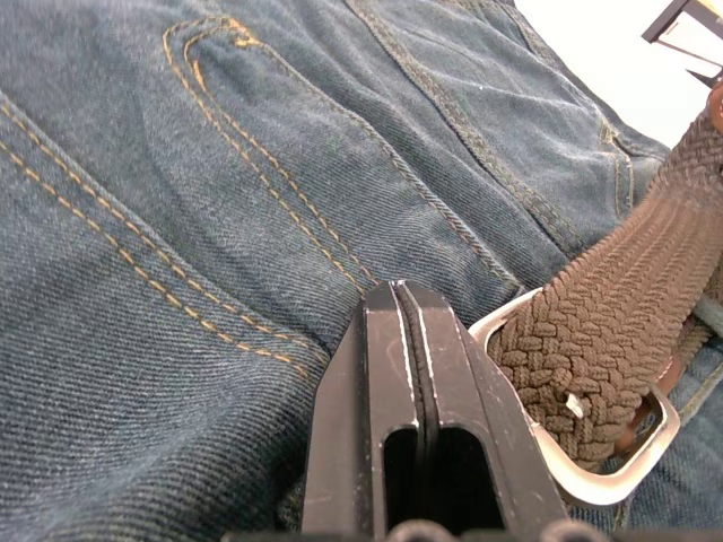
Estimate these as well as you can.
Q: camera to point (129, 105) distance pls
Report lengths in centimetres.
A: approximately 10.3 cm
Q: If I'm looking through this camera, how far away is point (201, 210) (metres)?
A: approximately 0.094 m
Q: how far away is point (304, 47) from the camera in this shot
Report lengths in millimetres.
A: approximately 151 mm
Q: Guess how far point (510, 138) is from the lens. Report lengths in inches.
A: approximately 7.5 in
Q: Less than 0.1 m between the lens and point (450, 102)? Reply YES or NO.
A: NO
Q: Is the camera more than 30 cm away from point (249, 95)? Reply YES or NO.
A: NO
